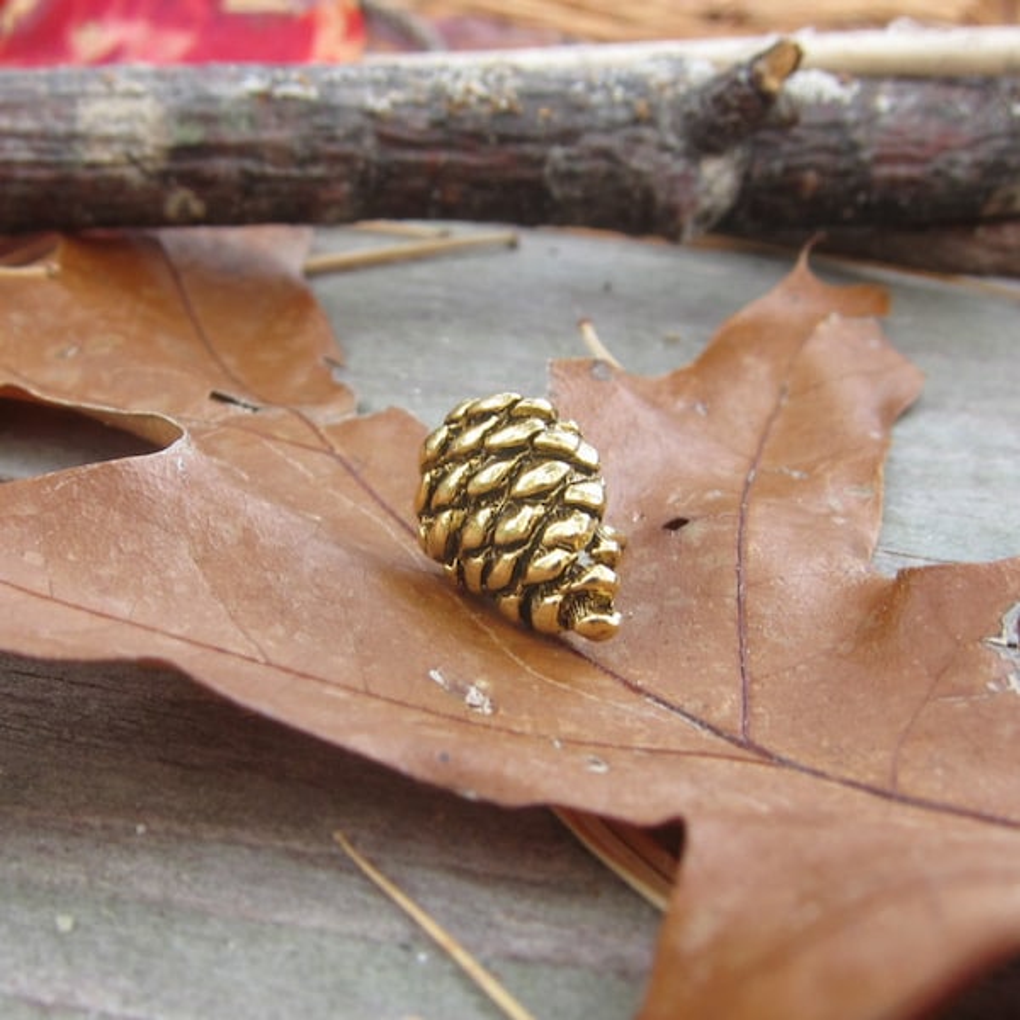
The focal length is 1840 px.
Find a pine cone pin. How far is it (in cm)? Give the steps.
Pixel: (521, 514)
Opposite edges: (458, 405), (595, 640)
Size in pixels = √((595 − 458)² + (640 − 405)²) = 272 px
Real size ≈ 1.9 cm
Distance = focal length × real size / size in pixels = 1840 × 1.9 / 272 = 12.9 cm
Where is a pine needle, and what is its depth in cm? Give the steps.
Pixel: (405, 252)
Opposite edges: (305, 267), (515, 235)
Size in pixels = √((515 − 305)² + (267 − 235)²) = 212 px
Real size ≈ 2.3 cm
Distance = focal length × real size / size in pixels = 1840 × 2.3 / 212 = 20.0 cm
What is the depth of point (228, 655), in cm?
11.5
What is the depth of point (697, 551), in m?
0.13
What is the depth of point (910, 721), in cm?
11.7
